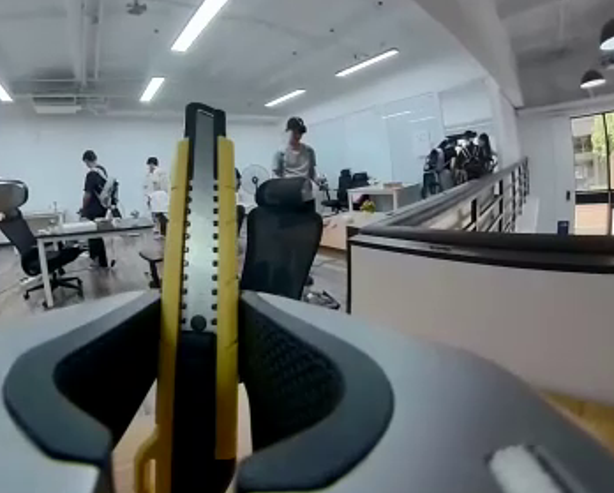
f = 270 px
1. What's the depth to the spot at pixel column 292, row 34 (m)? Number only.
3.860
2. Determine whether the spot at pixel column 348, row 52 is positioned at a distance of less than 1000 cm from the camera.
Yes.
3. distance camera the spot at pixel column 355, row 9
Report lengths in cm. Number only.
342.8
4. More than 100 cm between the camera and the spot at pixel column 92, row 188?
Yes.
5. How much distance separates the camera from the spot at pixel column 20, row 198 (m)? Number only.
0.142
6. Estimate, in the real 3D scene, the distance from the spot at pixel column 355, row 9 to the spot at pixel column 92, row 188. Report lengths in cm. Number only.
508.2
